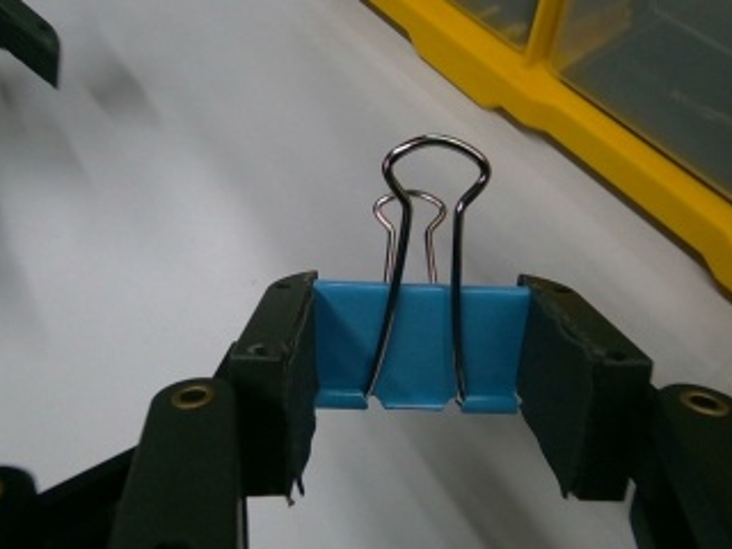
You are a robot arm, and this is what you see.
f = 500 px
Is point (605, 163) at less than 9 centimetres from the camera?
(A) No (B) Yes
(A) No
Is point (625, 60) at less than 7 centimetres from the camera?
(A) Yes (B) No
(B) No
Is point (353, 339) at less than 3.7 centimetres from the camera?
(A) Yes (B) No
(B) No
